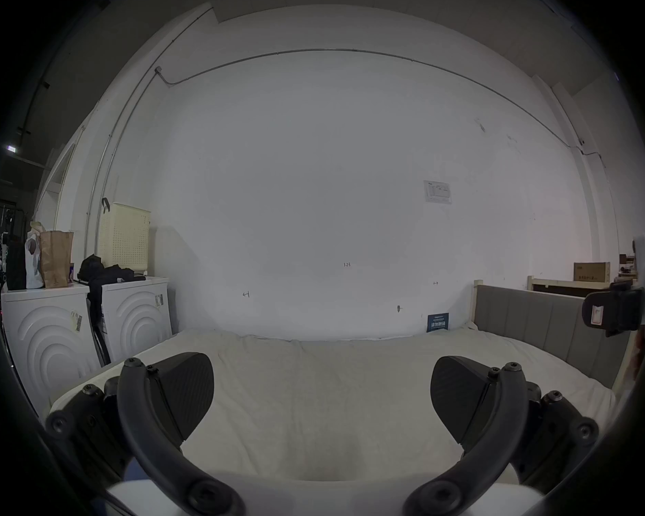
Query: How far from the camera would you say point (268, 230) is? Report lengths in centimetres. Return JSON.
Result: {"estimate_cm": 120.6}
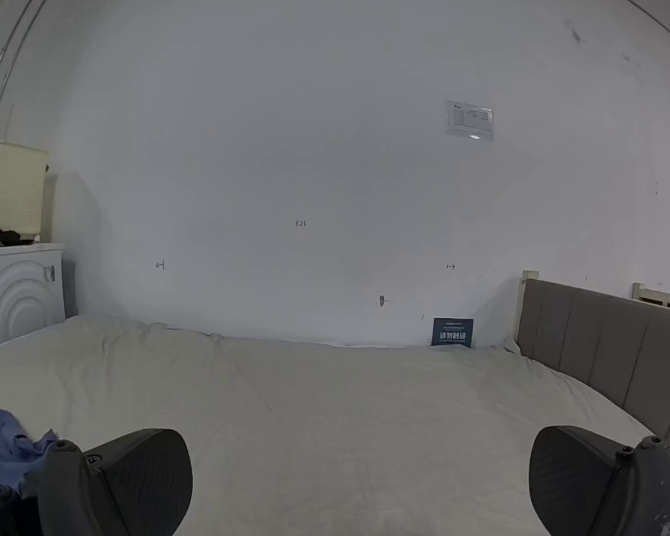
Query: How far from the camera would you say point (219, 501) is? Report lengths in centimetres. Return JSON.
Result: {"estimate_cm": 34.5}
